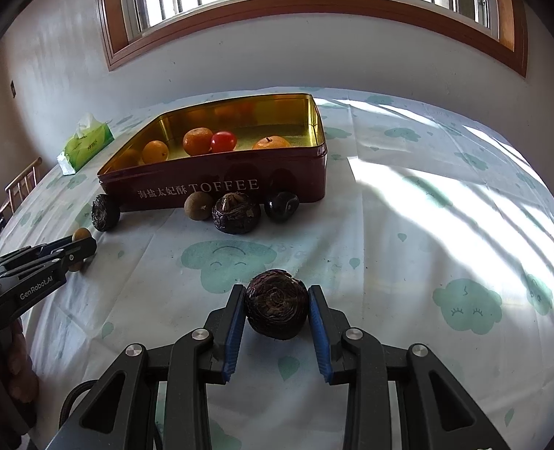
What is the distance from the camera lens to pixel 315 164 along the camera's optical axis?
0.165 meters

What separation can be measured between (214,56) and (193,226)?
0.661 m

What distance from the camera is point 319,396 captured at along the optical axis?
89mm

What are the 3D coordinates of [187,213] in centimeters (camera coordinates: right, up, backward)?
(-7.3, 1.0, -17.5)

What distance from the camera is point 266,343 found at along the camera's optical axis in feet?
0.371

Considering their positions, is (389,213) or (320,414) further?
(389,213)

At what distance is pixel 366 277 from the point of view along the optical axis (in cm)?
13.6

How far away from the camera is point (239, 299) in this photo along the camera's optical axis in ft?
0.331

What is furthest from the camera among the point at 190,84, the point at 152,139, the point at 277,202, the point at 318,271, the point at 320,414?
the point at 190,84

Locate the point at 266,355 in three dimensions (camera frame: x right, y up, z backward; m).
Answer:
(-0.006, -0.071, -0.108)

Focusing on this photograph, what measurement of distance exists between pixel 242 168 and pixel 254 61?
1.918 feet

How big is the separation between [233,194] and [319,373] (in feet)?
0.429

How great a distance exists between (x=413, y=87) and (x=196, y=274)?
0.690 metres

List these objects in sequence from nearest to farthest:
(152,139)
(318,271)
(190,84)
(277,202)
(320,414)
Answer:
1. (320,414)
2. (318,271)
3. (277,202)
4. (152,139)
5. (190,84)

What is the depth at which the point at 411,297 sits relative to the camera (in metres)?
0.121

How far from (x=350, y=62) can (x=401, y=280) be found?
2.000 feet

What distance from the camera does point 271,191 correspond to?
18.1 centimetres

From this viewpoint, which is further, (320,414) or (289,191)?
(289,191)

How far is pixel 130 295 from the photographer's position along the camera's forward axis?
138 millimetres

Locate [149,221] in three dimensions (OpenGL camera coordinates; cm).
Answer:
(-12.3, 0.4, -19.3)

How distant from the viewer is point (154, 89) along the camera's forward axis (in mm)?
664
